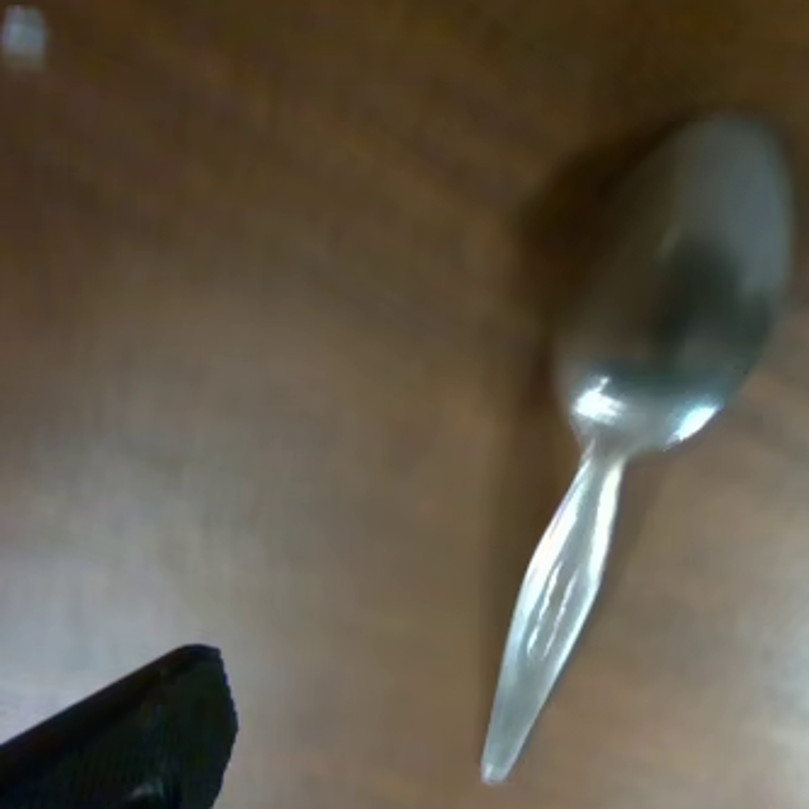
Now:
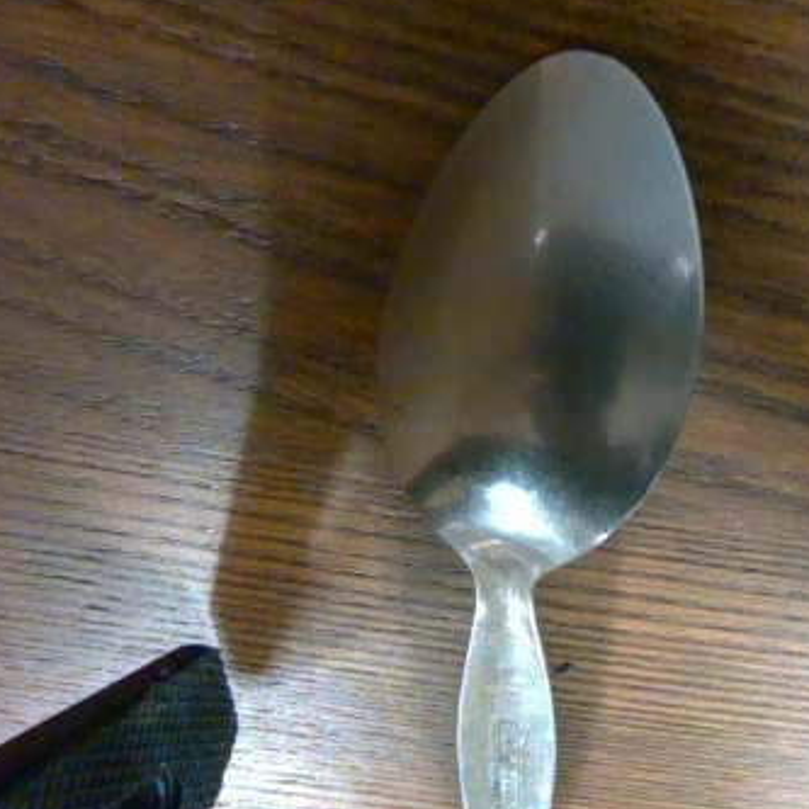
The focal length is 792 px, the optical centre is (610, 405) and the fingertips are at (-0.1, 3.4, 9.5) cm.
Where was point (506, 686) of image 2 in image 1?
[579, 536]
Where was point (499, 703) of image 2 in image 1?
[568, 552]
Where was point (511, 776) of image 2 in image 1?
[555, 611]
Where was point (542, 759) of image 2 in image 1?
[583, 600]
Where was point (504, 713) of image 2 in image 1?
[569, 561]
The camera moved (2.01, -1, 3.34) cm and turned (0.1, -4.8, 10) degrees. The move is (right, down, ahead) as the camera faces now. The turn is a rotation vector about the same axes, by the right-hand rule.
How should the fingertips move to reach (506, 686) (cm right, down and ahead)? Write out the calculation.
Match in image 1: (579, 536)
Lens distortion: small
Corrected for the turn = (579, 536) rotated by (-0.1, 4.8, -10) degrees = (668, 535)
Disparity in x = 668 - 506 = 162 px
Pixels from centre = 668 - 610 = 58 px
Depth = (focal length * move right - pixels from centre * move ahead) / disparity = (792 * 2.01 - 58 * 3.34) / 162 = (1591.92 - 193.72) / 162 = 1398.2 / 162 = 8.6 cm
Right of the camera = (x - centre x) * depth / focal length = (506 - 610) * 8.6 / 792 = -1.1 cm
Down from the camera = (y - centre y) * depth / focal length = (686 - 405) * 8.6 / 792 = 3.1 cm
Offset = (right, down, depth) - fingertips = (-1.1, 3.1, 8.6) - (-0.1, 3.4, 9.5) = (-1.0, -0.3, -0.9) cm
Would the fingertips close on that exact spot? yes
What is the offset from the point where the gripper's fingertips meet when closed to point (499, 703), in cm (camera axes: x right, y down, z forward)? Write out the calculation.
Match in image 1: (568, 552)
Lens distortion: small
Corrected for the turn = (568, 552) rotated by (-0.1, 4.8, -10) degrees = (660, 553)
Disparity in x = 660 - 499 = 161 px
Pixels from centre = 660 - 610 = 50 px
Depth = (focal length * move right - pixels from centre * move ahead) / disparity = (792 * 2.01 - 50 * 3.34) / 161 = (1591.92 - 167) / 161 = 1424.92 / 161 = 8.9 cm
Right of the camera = (x - centre x) * depth / focal length = (499 - 610) * 8.9 / 792 = -1.2 cm
Down from the camera = (y - centre y) * depth / focal length = (703 - 405) * 8.9 / 792 = 3.3 cm
Offset = (right, down, depth) - fingertips = (-1.2, 3.3, 8.9) - (-0.1, 3.4, 9.5) = (-1.1, -0.1, -0.6) cm
Would the fingertips close on that exact spot? yes
